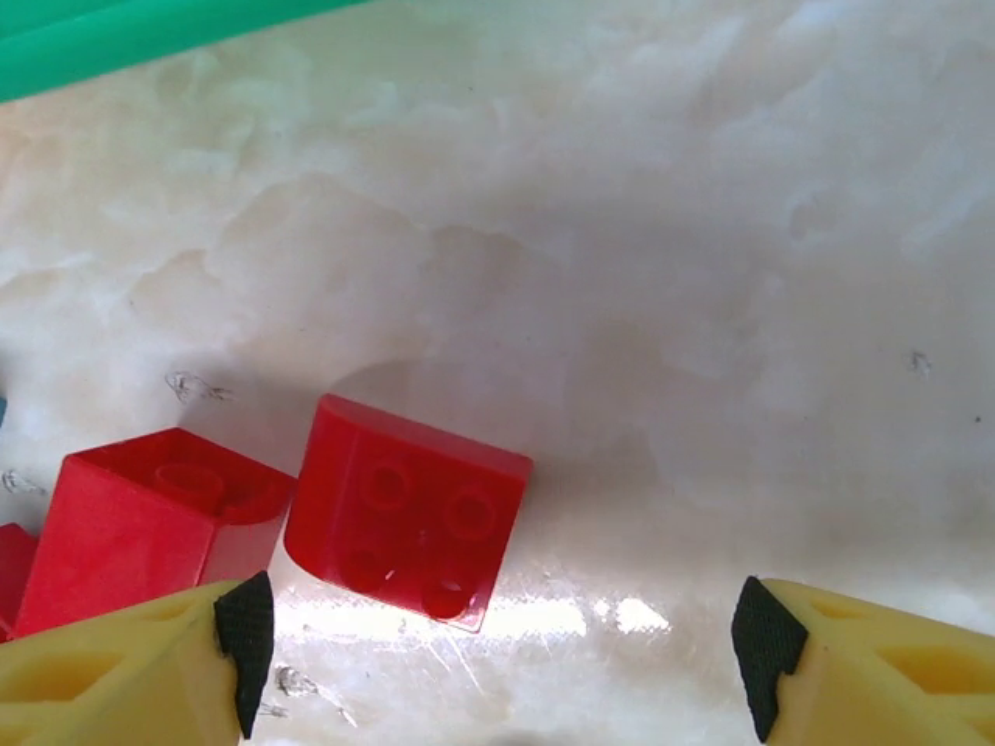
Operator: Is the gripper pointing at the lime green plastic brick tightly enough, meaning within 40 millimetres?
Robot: no
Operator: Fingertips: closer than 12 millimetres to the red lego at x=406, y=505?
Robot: no
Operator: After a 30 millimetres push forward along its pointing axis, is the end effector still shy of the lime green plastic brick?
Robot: yes
